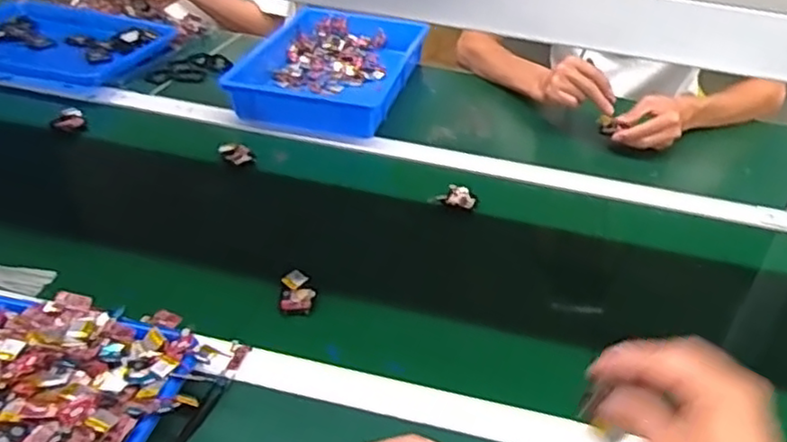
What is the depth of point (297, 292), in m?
0.714
